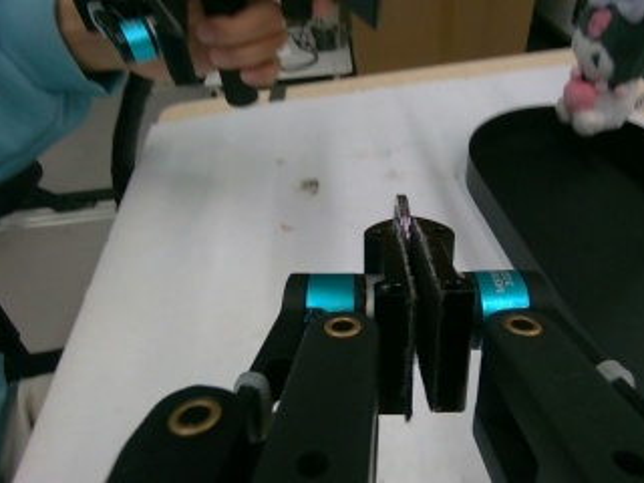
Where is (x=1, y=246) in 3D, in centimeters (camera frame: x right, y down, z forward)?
(-101.0, 1.6, 147.0)

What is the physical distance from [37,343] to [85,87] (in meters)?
1.053

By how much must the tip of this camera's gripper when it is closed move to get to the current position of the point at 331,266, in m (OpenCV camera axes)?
(-0.012, 0.012, 0.201)

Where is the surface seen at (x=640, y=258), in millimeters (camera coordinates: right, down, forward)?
(217, 12, 278)

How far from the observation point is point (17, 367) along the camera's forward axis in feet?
1.849

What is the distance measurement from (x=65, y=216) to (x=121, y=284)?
141.5 cm

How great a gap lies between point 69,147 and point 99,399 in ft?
6.181

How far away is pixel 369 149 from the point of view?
0.422m

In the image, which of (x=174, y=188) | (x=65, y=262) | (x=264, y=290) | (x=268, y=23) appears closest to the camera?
(x=268, y=23)

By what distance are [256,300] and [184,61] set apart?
6.47 inches

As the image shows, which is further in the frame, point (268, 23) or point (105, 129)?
point (105, 129)

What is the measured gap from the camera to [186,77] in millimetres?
184

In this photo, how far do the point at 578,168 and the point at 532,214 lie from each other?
0.079 metres

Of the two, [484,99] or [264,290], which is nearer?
[264,290]

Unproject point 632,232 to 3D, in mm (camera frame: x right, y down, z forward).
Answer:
(225, -7, 296)

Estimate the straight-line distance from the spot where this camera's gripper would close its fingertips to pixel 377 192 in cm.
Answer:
26.5

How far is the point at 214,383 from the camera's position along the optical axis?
0.846 feet

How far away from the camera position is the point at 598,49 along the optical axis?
29.8cm

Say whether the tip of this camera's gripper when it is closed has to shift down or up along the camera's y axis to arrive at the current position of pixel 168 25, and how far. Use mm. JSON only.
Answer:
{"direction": "up", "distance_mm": 91}

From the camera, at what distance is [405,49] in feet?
6.127

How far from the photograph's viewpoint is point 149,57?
0.186 meters

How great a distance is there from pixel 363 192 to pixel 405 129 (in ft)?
0.365

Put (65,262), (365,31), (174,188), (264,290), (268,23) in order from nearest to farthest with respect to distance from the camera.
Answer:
1. (268,23)
2. (264,290)
3. (174,188)
4. (65,262)
5. (365,31)

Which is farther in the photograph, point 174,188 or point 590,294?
point 174,188

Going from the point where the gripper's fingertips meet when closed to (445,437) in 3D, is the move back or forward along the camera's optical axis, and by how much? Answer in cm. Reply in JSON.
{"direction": "forward", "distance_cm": 10.4}

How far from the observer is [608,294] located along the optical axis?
261 millimetres

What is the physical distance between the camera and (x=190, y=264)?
33.5cm
